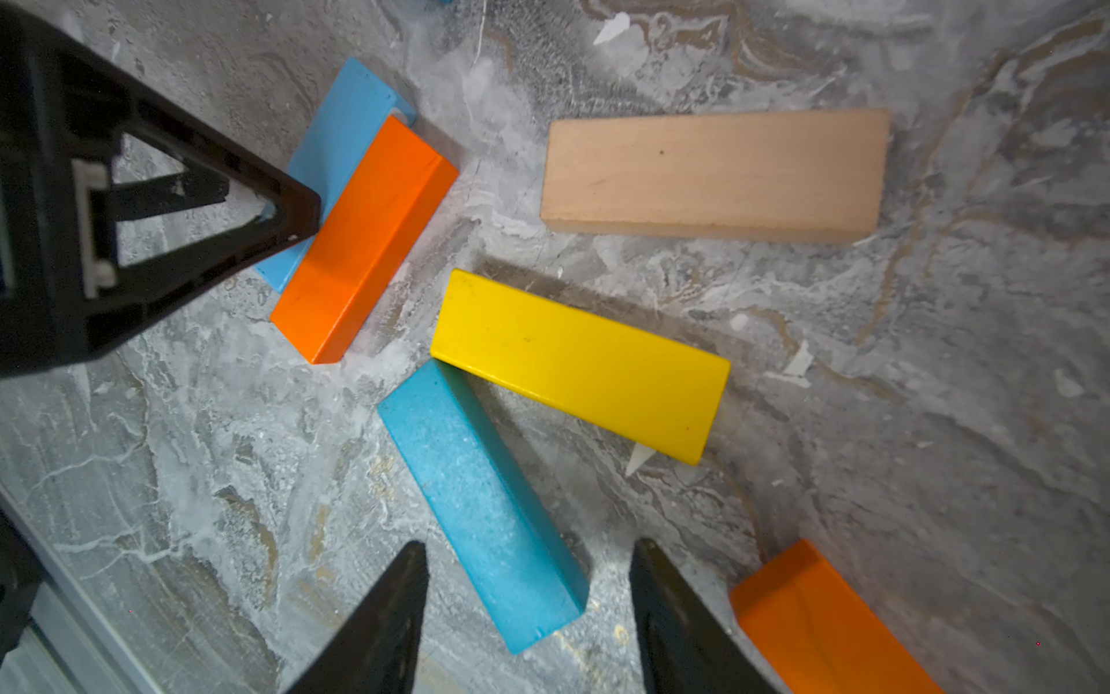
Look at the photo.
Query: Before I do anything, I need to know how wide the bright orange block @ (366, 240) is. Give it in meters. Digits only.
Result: 0.031
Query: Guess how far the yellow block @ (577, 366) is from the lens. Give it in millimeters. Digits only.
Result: 120
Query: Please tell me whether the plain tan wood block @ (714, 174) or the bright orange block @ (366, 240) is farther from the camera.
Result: bright orange block
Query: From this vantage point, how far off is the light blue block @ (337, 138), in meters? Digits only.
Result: 0.148
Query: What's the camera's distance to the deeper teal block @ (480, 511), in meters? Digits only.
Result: 0.128
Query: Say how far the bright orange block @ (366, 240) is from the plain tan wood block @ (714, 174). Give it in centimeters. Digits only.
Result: 11.9
